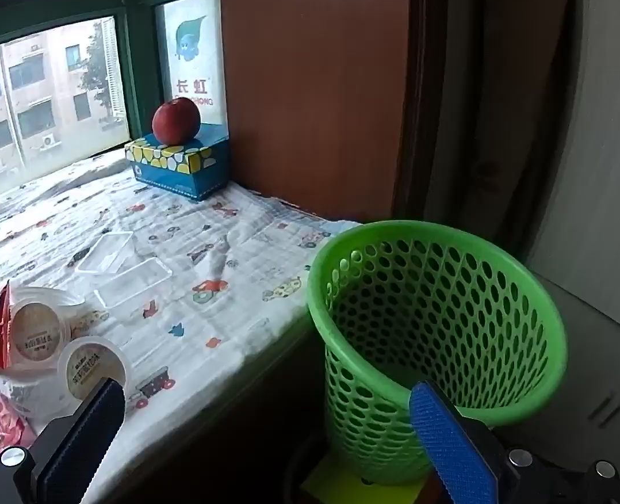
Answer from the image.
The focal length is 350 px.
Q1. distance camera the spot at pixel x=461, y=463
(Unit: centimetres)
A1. Roughly 7.2 cm.

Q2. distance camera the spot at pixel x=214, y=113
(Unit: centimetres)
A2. Roughly 107.1 cm.

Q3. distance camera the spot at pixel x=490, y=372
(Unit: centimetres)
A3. Roughly 38.6 cm.

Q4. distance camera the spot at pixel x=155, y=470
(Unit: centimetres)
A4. Roughly 22.4 cm.

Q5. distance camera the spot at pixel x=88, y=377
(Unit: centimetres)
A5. Roughly 24.0 cm.

